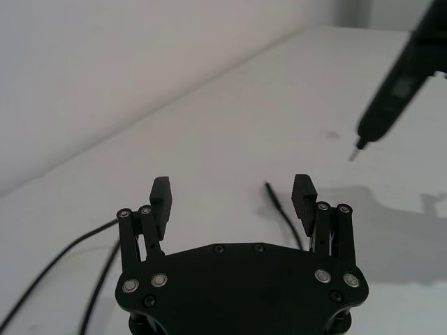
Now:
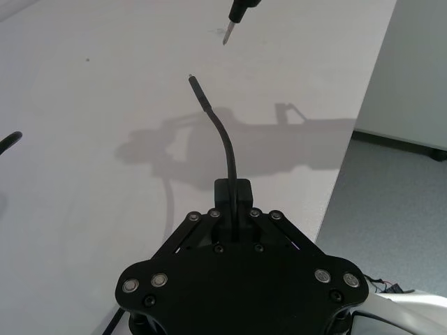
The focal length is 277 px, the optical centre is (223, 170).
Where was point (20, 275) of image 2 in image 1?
out of view
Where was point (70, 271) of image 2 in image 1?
out of view
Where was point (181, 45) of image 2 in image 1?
[289, 147]
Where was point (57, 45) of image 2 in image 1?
[180, 139]
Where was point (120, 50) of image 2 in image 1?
[231, 148]
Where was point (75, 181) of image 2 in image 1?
hidden
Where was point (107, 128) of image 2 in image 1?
[207, 225]
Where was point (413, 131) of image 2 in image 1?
out of view
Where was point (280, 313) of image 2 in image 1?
on the gripper
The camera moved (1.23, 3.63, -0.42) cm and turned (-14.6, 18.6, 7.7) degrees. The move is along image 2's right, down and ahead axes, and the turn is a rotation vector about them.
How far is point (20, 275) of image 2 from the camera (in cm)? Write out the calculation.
Same point in image 1: out of view, so can't triangulate
Estimated depth: about 20.5 cm
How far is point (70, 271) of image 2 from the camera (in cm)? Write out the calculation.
Same point in image 1: out of view, so can't triangulate
Estimated depth: about 20.7 cm
